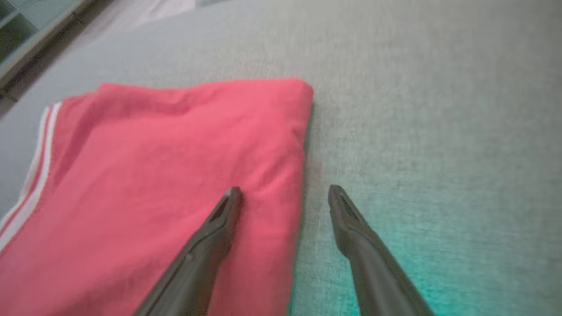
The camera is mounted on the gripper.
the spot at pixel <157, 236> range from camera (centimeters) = 10.1
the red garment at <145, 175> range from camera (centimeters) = 11.7
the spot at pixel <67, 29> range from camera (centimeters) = 172.5
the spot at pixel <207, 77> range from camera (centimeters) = 18.9
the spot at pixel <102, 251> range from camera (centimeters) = 10.0
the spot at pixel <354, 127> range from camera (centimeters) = 12.6
